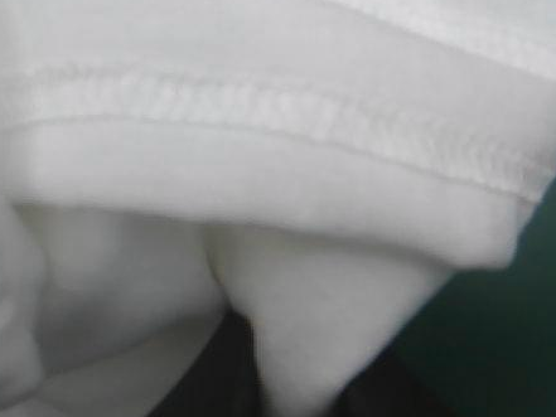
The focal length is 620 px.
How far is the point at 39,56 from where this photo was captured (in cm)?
7.9

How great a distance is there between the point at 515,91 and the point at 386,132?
2.1 centimetres

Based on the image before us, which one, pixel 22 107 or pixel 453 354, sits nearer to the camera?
pixel 22 107

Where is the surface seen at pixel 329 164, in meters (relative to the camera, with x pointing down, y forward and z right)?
(-0.006, 0.078, 0.007)

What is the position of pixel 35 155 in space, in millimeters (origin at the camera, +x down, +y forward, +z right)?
(-7, 78, -30)

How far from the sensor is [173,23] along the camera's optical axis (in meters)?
0.08

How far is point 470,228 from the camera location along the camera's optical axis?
0.274 feet

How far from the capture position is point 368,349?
0.09 metres

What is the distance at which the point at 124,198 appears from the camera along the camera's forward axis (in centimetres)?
7.8

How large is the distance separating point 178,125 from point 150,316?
0.04 m

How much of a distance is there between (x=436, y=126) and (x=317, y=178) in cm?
1.8

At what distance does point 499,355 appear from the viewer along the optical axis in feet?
0.49

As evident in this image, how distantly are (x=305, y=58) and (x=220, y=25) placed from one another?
0.039ft

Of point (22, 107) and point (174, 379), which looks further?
point (174, 379)

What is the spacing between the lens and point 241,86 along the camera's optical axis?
79mm

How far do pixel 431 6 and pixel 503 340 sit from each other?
0.09m

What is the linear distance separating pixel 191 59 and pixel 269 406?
0.05 m

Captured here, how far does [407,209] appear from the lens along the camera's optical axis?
81 millimetres

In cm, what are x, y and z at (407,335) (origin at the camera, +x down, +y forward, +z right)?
(3.1, 15.2, 3.1)

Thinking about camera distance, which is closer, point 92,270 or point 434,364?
point 92,270

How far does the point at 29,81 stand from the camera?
0.08m
